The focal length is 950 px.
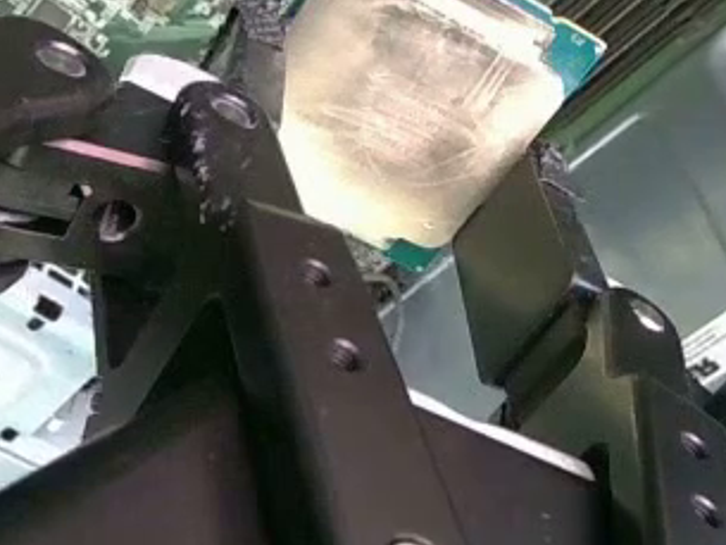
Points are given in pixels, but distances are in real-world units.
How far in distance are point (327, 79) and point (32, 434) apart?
0.693 feet

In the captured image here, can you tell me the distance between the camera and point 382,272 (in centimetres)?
36.3

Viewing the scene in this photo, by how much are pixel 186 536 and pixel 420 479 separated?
18 millimetres

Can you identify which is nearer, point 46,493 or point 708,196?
point 46,493

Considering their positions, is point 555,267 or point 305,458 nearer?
point 305,458

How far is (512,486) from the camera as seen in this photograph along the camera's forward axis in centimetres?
8.7

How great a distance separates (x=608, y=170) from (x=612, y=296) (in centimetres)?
19.8

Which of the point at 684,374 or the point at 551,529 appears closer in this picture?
the point at 551,529

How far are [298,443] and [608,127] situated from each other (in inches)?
10.75

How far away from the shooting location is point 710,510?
0.295 ft

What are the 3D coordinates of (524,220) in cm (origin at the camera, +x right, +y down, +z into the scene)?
(2.4, -0.8, 14.4)

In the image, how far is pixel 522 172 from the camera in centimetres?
15.0

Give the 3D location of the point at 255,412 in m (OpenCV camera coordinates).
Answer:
(-0.009, 0.011, 0.076)

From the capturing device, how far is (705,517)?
0.295 feet

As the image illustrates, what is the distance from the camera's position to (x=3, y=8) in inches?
11.57

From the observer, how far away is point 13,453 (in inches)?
12.29

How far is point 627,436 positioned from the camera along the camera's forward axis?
0.097 meters

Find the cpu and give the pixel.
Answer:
[420, 110]
